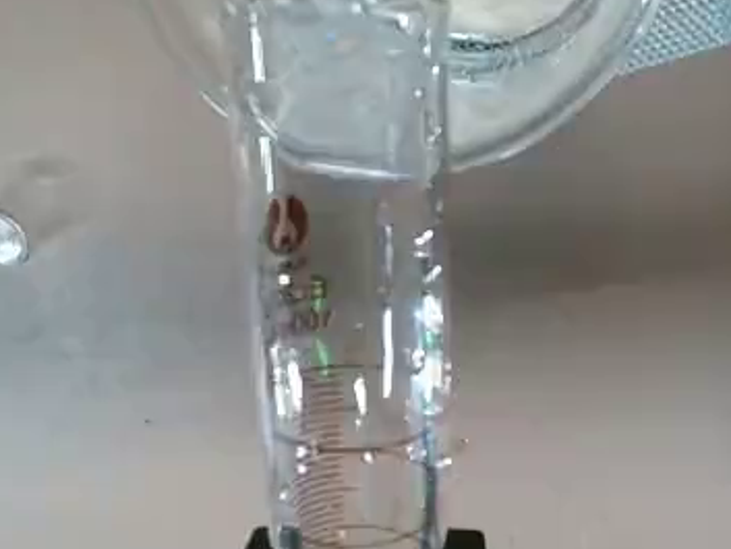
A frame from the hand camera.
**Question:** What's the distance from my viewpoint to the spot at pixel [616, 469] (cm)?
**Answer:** About 43.3 cm from the camera.

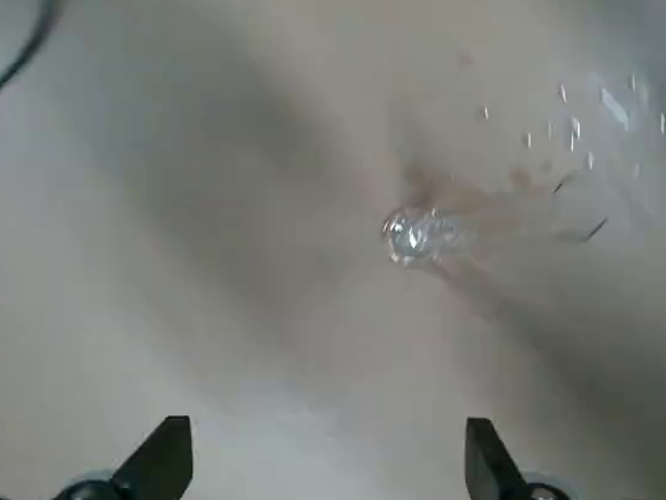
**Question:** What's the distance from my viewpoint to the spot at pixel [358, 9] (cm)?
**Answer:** About 44.7 cm from the camera.

